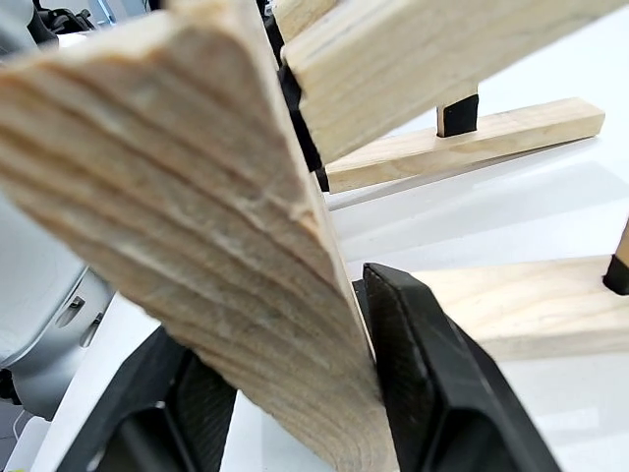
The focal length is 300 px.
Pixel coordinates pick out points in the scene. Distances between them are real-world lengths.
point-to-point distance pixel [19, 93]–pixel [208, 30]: 0.066 m
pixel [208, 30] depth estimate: 0.096 m
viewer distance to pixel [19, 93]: 0.096 m
